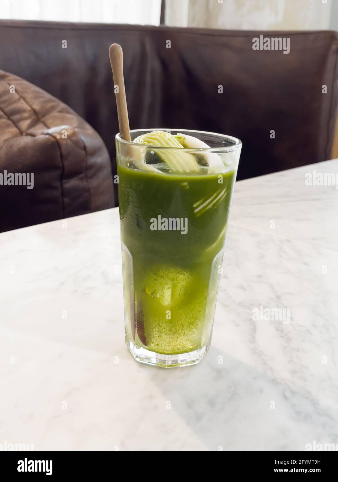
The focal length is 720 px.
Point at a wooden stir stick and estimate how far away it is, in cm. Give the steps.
Position in the image: (121, 89)
Edges: (114, 43), (125, 139)
Apparent size = √((125 − 114)² + (139 − 43)²) = 97 px
Actual size ≈ 6.6 cm
Depth = focal length × actual size / apparent size = 720 × 6.6 / 97 = 49.0 cm
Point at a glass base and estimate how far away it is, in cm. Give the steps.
Position in the image: (166, 358)
Edges: (129, 351), (201, 358)
Apparent size = √((201 − 129)² + (358 − 351)²) = 72 px
Actual size ≈ 5.3 cm
Depth = focal length × actual size / apparent size = 720 × 5.3 / 72 = 53.0 cm
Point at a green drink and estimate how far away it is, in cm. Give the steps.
Position in the image: (172, 242)
Edges: (165, 366), (180, 132)
Apparent size = √((180 − 165)² + (366 − 132)²) = 234 px
Actual size ≈ 16.5 cm
Depth = focal length × actual size / apparent size = 720 × 16.5 / 234 = 50.8 cm
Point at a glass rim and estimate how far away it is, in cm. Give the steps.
Position in the image: (186, 149)
Edges: (115, 137), (241, 144)
Apparent size = √((241 − 115)² + (144 − 137)²) = 126 px
Actual size ≈ 8.7 cm
Depth = focal length × actual size / apparent size = 720 × 8.7 / 126 = 49.7 cm
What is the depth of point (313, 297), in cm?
61.7
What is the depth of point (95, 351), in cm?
52.6
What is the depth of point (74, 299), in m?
0.59
